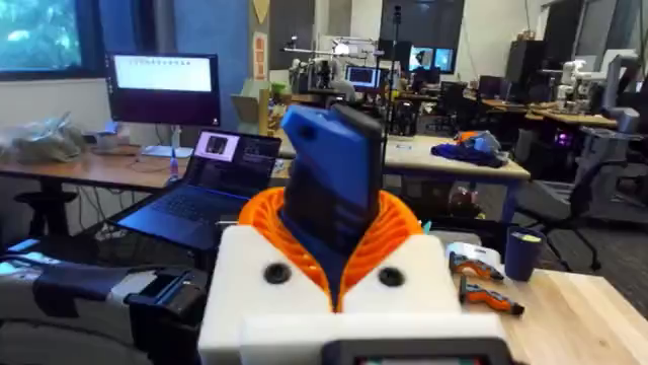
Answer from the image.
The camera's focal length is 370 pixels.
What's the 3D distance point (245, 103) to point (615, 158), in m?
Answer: ~3.31 metres
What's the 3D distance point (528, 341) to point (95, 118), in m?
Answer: ~2.63 metres
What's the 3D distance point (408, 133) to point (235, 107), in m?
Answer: ~1.49 metres
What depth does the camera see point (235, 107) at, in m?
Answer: ~2.45 metres
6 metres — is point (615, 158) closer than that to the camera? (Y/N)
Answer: Y
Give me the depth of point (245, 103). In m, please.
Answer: ~2.41 metres
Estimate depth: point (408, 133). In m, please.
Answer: ~3.17 metres
